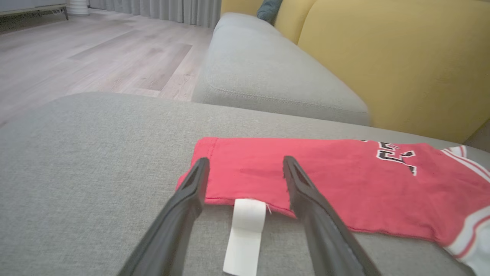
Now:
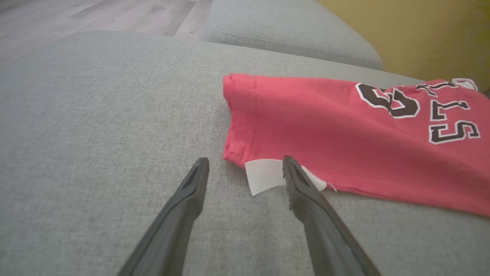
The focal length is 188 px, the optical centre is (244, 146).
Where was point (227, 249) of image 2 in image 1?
out of view
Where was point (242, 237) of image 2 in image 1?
out of view
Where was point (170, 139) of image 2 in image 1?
hidden
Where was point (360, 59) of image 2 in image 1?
[348, 111]
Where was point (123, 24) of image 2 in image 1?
[121, 66]
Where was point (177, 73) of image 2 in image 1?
[167, 155]
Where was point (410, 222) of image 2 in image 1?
out of view
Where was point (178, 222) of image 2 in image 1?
on the gripper
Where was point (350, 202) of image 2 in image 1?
out of view
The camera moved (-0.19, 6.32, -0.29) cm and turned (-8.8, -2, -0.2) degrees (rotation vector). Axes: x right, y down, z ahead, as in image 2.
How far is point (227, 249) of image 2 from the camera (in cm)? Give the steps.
In image 1: out of view, so can't triangulate
Depth by eye ≈ 11.0 cm
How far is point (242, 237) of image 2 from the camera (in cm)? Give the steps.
In image 1: out of view, so can't triangulate
Depth by eye ≈ 11.5 cm
